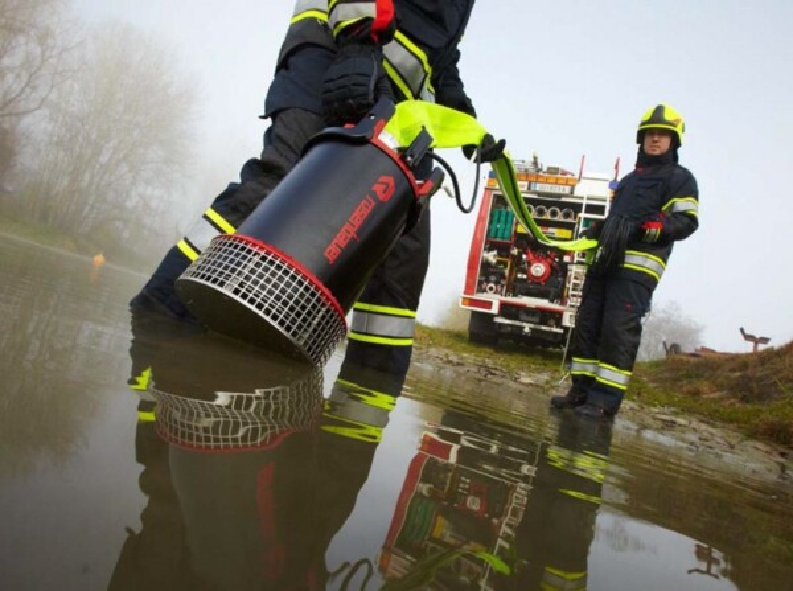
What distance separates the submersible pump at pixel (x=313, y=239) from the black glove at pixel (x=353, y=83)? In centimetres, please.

Approximately 48 centimetres

